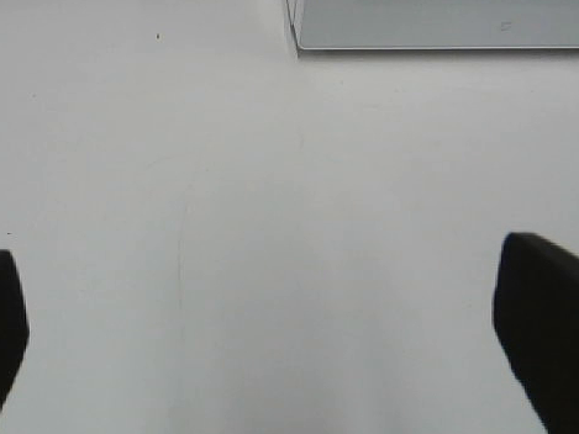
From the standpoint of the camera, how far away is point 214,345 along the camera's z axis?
0.370 m

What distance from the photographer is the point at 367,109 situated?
1.639 ft

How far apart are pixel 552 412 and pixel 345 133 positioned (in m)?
0.384

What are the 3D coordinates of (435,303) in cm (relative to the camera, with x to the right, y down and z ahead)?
(9.2, 5.5, 39.9)

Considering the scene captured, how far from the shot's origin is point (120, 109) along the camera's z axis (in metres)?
0.479

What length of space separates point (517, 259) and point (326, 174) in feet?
1.119

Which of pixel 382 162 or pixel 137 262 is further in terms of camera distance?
pixel 382 162

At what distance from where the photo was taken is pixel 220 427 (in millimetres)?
343

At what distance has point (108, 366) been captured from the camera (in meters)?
0.357

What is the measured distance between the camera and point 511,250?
0.395 feet

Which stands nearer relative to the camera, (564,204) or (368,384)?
(368,384)

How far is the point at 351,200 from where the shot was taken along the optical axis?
1.454 feet

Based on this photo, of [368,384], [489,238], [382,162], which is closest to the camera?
[368,384]

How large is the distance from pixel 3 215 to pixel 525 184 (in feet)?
1.230

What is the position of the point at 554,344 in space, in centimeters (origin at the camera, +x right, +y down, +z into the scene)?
(4.5, 2.1, 10.8)

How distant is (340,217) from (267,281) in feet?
0.242

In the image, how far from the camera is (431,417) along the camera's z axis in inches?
14.05

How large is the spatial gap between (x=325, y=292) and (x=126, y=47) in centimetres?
28.8

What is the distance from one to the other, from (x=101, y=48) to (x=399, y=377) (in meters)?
0.365

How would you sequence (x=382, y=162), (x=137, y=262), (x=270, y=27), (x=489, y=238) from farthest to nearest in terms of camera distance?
(x=270, y=27)
(x=382, y=162)
(x=489, y=238)
(x=137, y=262)

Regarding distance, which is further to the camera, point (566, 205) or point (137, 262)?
point (566, 205)

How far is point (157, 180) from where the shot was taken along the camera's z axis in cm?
44.0

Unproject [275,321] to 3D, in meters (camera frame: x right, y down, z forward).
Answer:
(-0.009, 0.064, 0.382)
